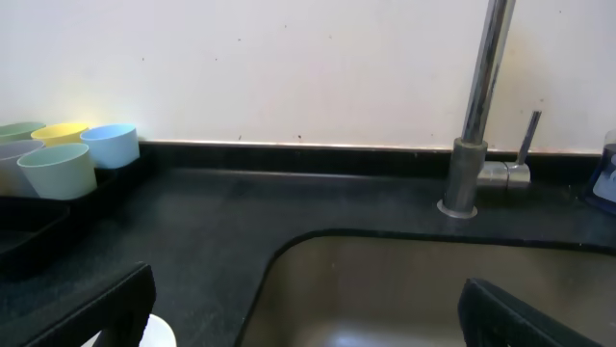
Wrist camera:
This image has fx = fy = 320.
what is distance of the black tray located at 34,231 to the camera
16.2 inches
